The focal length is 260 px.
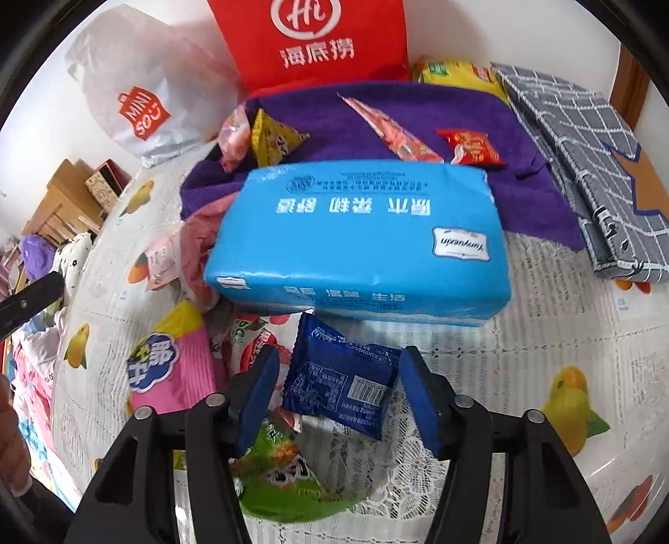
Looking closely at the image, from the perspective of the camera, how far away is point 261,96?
283mm

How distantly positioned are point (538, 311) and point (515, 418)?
108 millimetres

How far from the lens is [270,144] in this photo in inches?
8.21

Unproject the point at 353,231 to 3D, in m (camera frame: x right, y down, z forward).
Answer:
(0.007, -0.024, 0.116)

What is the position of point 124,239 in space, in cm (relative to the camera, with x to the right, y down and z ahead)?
(-29.5, -6.2, 25.9)

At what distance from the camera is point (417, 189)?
0.120 meters

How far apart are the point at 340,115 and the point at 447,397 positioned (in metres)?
0.321

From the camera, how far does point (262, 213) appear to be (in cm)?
13.2

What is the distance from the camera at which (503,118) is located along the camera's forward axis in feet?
0.637

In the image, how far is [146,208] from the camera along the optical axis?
0.277 metres

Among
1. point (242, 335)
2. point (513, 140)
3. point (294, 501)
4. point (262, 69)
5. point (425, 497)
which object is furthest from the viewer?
point (262, 69)

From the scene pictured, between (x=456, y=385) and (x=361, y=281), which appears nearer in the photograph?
(x=361, y=281)

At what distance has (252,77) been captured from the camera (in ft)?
0.850

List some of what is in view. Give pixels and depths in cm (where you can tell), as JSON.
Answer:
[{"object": "green bag", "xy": [284, 473], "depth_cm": 8.7}, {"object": "folded grey checked cloth", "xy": [585, 159]}, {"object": "yellow chip bag", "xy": [455, 71]}, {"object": "pink-and-yellow bag", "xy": [175, 368], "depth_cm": 10.5}, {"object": "dark blue snack packet", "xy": [340, 385], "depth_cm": 12.1}, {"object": "large blue tissue pack", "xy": [359, 239], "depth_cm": 11.4}]

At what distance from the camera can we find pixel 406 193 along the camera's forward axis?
12.0 cm

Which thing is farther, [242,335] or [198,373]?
[242,335]

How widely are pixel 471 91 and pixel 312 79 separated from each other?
0.683 ft
